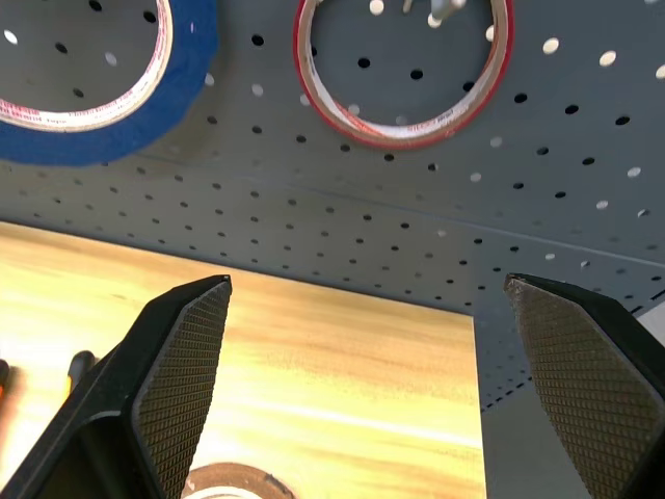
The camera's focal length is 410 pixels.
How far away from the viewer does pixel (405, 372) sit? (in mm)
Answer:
295 millimetres from the camera.
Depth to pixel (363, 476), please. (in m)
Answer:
Approximately 0.249 metres.
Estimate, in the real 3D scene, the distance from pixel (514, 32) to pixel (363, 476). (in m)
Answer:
0.249 metres
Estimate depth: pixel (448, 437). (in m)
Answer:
I'd say 0.273 metres.
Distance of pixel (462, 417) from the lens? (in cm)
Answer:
28.4 centimetres.
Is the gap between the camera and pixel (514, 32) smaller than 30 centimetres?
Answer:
yes
